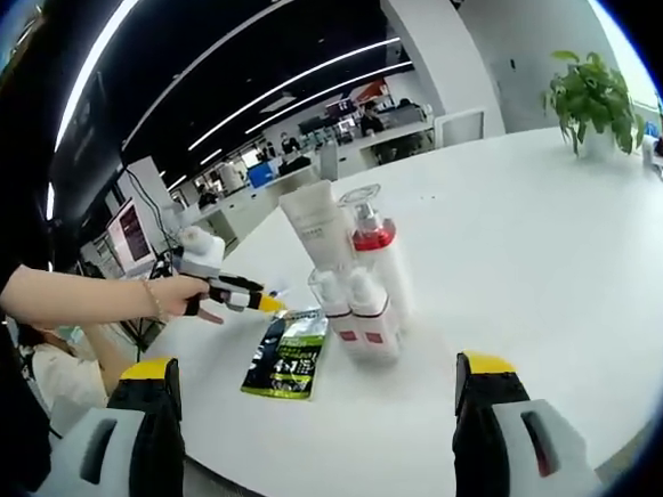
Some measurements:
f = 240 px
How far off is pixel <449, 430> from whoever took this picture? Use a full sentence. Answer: Relative to the camera, pixel <449, 430> sits at a depth of 14.3 cm.
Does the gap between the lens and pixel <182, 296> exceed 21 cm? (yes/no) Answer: yes
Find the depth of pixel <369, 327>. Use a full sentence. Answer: The camera is separated from pixel <369, 327> by 20.6 cm.
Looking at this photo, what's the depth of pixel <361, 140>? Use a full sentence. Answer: Pixel <361, 140> lies at roughly 292.1 cm from the camera.
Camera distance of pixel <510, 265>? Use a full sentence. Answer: From the lens, pixel <510, 265> is about 26.6 cm away.
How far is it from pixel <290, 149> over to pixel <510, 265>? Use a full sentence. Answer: Measured in 3D, the distance from pixel <290, 149> to pixel <510, 265> is 612.6 cm.
